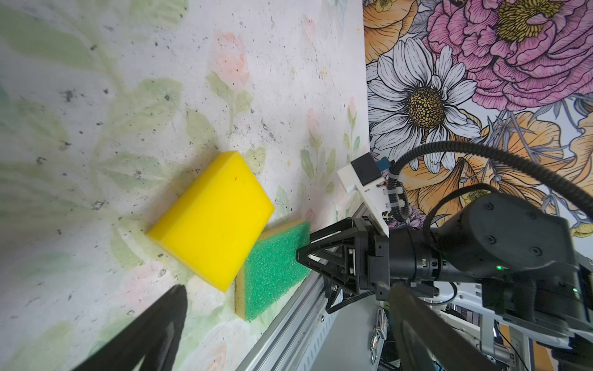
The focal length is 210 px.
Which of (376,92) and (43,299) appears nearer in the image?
(43,299)

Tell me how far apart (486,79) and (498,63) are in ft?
0.104

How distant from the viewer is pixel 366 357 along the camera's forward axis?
1.960ft

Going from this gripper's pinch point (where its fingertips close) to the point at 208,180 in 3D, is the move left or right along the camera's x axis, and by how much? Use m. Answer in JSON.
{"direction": "left", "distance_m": 0.062}

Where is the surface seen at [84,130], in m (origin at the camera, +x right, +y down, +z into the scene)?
(-0.117, -0.026, 0.118)

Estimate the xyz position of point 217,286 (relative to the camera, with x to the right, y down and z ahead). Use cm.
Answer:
(-5.6, 7.8, 16.2)

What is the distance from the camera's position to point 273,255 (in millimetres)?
224

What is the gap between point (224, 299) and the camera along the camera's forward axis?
19.8 centimetres

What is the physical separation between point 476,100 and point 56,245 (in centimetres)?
72.0

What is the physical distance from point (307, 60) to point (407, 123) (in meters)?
0.417

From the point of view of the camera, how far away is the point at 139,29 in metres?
0.138

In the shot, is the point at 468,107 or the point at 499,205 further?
the point at 468,107

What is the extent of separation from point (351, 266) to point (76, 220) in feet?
0.772

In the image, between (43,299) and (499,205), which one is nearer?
(43,299)

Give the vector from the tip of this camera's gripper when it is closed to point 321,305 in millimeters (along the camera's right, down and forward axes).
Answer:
(54, 152, 262)

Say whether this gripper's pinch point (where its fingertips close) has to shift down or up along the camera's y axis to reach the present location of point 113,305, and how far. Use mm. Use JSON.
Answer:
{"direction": "down", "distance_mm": 24}

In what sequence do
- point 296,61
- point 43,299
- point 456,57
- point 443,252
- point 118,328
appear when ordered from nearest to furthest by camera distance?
1. point 43,299
2. point 118,328
3. point 443,252
4. point 296,61
5. point 456,57

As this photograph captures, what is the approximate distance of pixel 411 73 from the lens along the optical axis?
0.554 m

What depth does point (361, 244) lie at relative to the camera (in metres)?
0.226

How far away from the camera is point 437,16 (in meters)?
0.495

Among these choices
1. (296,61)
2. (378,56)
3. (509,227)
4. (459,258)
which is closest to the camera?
(509,227)

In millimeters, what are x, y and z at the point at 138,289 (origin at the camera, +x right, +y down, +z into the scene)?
(-103, 70, 141)

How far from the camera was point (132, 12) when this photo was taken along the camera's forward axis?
0.443 feet

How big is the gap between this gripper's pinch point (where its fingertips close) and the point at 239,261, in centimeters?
9.4

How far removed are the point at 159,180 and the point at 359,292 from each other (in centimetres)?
21.6

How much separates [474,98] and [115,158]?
2.247 ft

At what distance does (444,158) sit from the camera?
0.564 meters
